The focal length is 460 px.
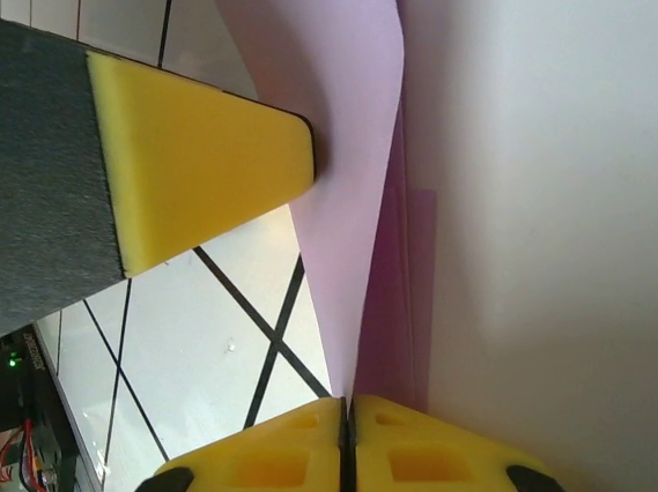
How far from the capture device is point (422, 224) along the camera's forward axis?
89 millimetres

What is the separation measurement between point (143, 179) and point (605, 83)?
71mm

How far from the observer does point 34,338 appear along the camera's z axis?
37.3cm

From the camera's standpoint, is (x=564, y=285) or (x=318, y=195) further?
(x=318, y=195)

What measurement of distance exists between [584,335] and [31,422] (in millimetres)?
410

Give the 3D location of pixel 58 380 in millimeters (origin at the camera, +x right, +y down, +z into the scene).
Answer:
(-200, 99, 337)

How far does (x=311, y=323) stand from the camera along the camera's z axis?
0.384 feet

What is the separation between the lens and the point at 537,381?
0.248ft

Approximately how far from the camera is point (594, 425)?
0.07 metres

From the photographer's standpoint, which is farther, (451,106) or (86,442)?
(86,442)

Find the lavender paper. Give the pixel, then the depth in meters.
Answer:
[356,143], 0.095 meters

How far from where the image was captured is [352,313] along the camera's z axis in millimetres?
101

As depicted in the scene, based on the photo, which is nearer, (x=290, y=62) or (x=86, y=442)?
(x=290, y=62)

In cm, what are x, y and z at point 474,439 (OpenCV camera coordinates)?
(2.3, 3.0, 6.9)

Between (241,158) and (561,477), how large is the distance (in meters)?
0.08

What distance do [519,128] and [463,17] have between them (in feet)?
0.07

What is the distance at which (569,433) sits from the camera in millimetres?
72

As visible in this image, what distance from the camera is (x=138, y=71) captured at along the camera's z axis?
0.233 feet
